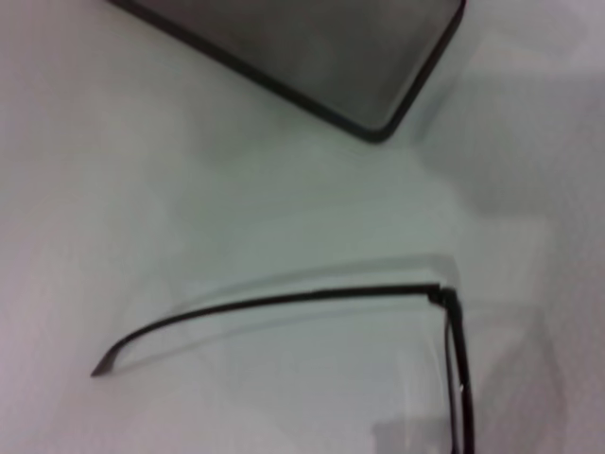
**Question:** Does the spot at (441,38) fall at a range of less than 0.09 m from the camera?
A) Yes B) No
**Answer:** B) No

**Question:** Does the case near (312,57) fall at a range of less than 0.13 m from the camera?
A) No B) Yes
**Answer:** A) No

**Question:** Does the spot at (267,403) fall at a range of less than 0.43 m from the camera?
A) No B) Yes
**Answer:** B) Yes

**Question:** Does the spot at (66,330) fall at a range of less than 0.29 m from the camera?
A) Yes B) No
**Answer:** A) Yes

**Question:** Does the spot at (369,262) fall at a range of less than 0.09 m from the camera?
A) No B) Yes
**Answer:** A) No

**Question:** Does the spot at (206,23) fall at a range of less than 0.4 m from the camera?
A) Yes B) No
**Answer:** A) Yes

